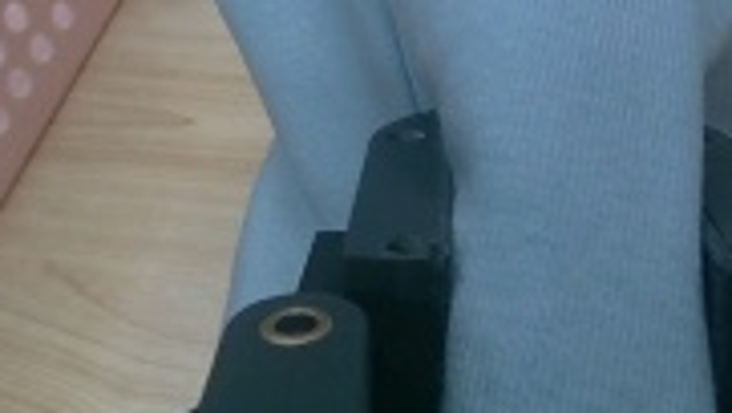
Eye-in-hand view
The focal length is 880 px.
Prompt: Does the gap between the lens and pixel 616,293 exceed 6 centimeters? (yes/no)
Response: yes

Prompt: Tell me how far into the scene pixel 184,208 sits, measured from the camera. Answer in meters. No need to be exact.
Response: ~0.28 meters

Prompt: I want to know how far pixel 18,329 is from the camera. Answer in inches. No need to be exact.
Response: ~11 inches

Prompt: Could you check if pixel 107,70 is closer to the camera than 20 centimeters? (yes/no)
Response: no

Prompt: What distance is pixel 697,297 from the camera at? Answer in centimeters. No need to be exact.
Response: ~8 centimeters

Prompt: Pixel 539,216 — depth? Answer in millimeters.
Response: ~81 millimeters

